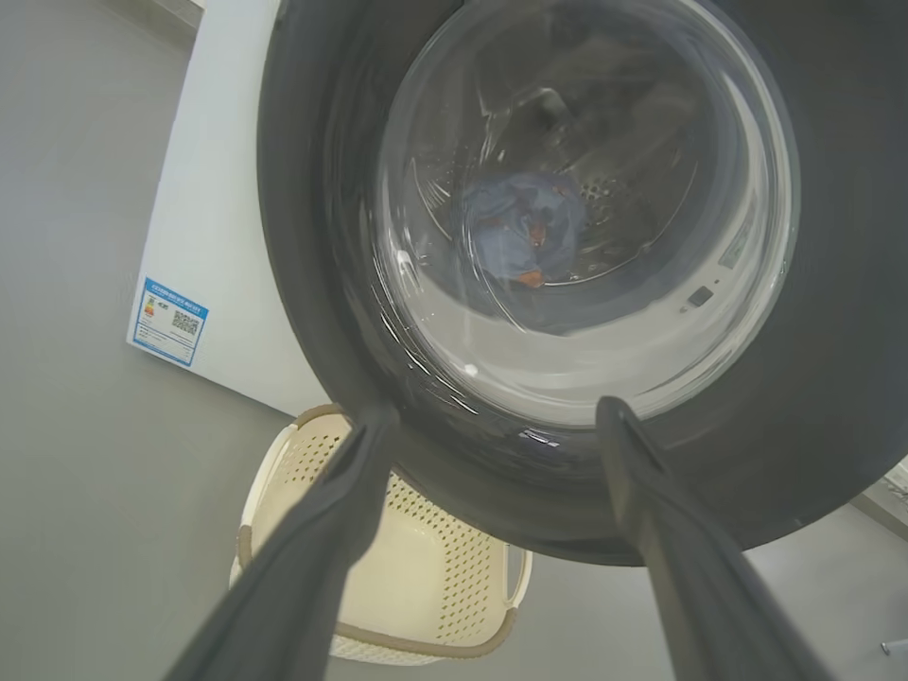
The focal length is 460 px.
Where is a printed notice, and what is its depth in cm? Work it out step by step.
Position in the image: (171, 318)
Edges: (139, 309), (199, 337)
Size in pixels = √((199 − 139)² + (337 − 309)²) = 66 px
Physical size ≈ 6.9 cm
Distance = focal length × physical size / size in pixels = 460 × 6.9 / 66 = 48.1 cm
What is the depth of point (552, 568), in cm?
75.3
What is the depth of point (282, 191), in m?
0.365
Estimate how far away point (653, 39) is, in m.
0.341
